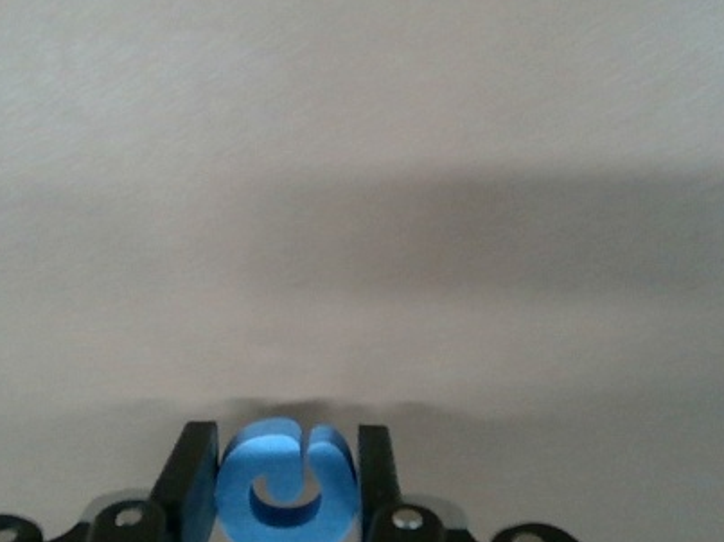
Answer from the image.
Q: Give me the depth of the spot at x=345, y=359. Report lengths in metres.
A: 0.178
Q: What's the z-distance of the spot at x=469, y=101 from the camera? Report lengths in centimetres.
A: 16.6
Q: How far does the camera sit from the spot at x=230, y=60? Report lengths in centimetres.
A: 16.4
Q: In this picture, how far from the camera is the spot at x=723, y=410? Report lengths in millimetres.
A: 181
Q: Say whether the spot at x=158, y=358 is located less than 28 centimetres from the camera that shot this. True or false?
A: true
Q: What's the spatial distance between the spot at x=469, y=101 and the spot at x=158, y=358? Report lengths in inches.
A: 4.0
